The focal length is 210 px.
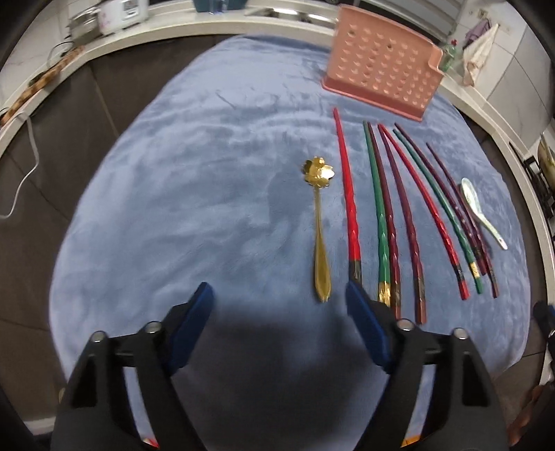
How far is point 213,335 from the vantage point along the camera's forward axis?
0.117 metres

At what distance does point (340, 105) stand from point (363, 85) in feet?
0.201

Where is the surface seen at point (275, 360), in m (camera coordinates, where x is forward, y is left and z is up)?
(0.115, 0.002, -0.085)

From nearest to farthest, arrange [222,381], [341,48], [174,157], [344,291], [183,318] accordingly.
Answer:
[183,318]
[222,381]
[344,291]
[174,157]
[341,48]

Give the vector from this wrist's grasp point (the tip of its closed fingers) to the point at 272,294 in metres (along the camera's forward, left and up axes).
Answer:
(0.004, 0.003, -0.010)

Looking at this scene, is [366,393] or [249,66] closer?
[366,393]

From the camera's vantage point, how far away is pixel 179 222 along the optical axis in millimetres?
144

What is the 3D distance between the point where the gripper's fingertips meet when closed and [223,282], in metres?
0.036

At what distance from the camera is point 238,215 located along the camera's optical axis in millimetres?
153

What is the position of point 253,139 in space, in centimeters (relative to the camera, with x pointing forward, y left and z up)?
(19.0, 2.4, 8.2)

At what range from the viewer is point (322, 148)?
199mm

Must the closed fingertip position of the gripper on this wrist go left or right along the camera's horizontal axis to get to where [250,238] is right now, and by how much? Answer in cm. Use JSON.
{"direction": "left", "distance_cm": 1.9}

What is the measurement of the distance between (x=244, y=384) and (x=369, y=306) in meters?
0.091

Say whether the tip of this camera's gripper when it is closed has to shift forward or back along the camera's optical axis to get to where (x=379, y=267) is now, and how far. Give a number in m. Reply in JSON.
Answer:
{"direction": "forward", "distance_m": 0.021}

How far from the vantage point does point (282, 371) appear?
11.2 centimetres

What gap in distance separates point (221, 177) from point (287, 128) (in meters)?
0.093

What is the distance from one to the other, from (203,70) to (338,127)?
0.827ft

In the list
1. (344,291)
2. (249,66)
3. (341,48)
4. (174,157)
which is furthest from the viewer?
(249,66)

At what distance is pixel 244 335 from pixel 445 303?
17.7cm

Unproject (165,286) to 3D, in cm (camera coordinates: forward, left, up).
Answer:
(12.6, 7.6, -4.1)

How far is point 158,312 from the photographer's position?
117mm

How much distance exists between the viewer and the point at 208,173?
0.539 ft

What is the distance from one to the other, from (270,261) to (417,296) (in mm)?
125

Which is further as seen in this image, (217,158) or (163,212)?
(217,158)

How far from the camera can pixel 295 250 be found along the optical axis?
149mm

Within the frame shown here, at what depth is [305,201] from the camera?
167mm
